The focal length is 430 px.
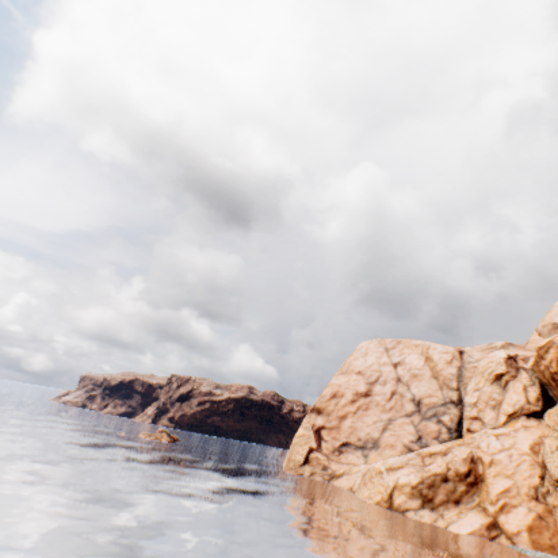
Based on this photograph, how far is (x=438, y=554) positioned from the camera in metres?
34.5

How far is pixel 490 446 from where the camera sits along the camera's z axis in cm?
5342

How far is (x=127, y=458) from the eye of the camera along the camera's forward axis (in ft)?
181

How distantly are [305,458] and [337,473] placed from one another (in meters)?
5.66

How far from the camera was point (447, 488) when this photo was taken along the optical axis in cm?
5063

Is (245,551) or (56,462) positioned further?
(56,462)

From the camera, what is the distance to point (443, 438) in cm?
7325

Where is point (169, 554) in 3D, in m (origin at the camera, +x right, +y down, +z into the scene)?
(-5.77, 14.60, 23.79)

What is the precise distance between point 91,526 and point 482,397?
5598 centimetres

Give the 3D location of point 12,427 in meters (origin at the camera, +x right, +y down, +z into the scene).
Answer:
(-39.13, 21.77, 65.15)

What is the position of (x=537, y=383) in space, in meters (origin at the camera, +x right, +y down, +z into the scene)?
(35.36, 14.32, 59.97)

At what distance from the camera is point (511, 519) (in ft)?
148

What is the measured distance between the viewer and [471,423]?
6253 centimetres

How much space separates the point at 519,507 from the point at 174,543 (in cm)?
3808

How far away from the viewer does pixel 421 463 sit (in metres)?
56.1

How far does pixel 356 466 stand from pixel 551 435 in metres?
33.8

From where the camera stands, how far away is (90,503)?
31.1 metres

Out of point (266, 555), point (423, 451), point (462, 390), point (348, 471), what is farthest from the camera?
point (462, 390)

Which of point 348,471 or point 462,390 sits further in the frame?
point 462,390

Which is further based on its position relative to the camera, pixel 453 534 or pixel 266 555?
pixel 453 534

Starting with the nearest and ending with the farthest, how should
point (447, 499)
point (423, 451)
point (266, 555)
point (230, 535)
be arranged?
1. point (266, 555)
2. point (230, 535)
3. point (447, 499)
4. point (423, 451)

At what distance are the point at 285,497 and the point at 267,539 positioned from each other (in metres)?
18.3

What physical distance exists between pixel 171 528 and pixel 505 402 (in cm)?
4990
